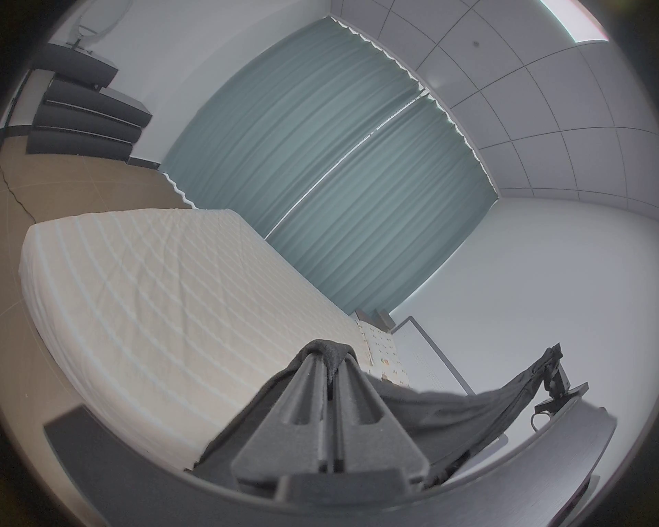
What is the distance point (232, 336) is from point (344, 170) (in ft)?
5.604

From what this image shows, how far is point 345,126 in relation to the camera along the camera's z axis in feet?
5.026

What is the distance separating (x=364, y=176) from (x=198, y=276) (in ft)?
5.521

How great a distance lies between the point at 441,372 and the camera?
1094 millimetres

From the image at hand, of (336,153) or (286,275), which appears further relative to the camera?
(336,153)

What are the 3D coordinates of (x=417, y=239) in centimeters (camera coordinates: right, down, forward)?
(101.9, -27.6, 191.7)

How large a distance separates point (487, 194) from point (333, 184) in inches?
82.16

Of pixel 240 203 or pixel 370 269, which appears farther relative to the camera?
pixel 370 269

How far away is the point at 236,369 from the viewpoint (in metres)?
0.452

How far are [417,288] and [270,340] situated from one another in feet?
6.414

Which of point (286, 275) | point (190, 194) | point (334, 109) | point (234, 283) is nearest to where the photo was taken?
point (234, 283)

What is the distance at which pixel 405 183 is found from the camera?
5.678 feet

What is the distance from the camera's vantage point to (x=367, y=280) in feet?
6.630

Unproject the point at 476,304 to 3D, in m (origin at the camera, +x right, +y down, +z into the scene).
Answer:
(1.304, 0.366, 1.273)

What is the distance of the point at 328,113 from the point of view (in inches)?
58.26

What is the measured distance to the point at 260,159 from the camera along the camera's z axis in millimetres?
1576

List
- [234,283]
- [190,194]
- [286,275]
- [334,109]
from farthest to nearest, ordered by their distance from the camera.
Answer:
[190,194] → [334,109] → [286,275] → [234,283]

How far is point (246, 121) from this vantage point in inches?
56.85

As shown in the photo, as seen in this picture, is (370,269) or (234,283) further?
(370,269)

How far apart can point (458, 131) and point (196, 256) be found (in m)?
2.819

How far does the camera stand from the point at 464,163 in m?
1.678

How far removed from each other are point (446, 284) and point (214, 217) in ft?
7.354

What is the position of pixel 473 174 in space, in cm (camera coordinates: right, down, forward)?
(183.1, -111.9, 171.7)
